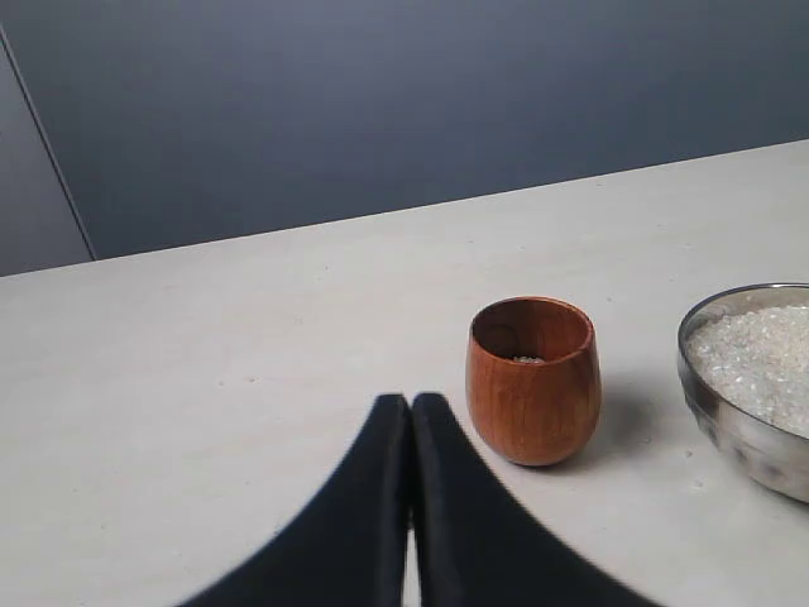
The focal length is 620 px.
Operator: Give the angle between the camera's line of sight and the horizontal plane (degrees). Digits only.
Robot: 31
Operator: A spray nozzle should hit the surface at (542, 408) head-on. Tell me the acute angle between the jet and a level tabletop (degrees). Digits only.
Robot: 4
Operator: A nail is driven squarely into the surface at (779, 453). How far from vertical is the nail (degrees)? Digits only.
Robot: 81
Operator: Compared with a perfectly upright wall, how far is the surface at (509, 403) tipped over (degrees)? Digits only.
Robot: 3
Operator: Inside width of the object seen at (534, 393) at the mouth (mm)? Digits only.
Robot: 66
